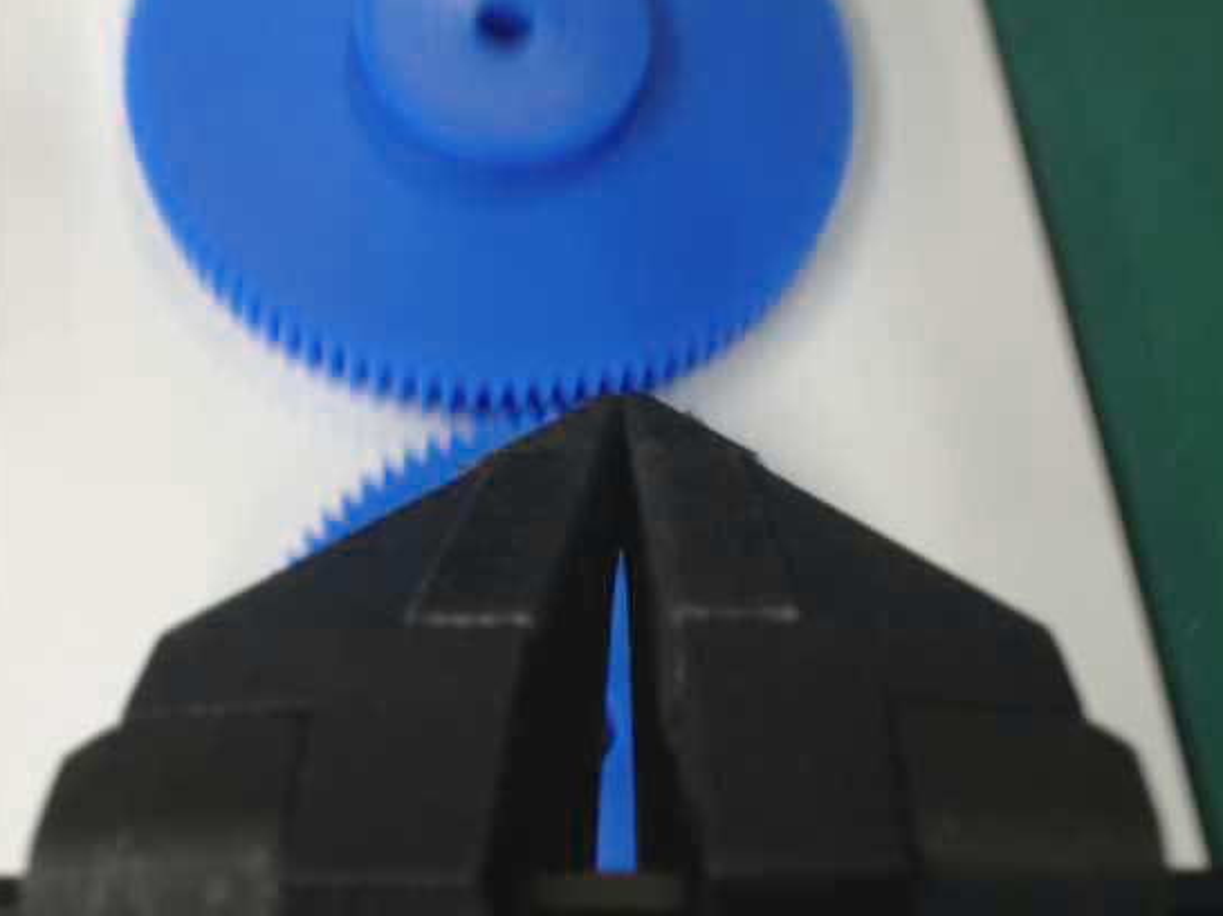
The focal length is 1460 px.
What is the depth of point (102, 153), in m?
0.317
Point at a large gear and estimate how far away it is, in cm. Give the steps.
Location: (492, 108)
Edge pixels: (131, 123), (849, 123)
Size in the image = 849 - 131 = 718 px
Real size ≈ 15.6 cm
Depth = focal length * real size / size in the image = 1460 * 15.6 / 718 = 31.7 cm
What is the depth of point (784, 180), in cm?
32.2
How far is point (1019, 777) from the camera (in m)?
0.073
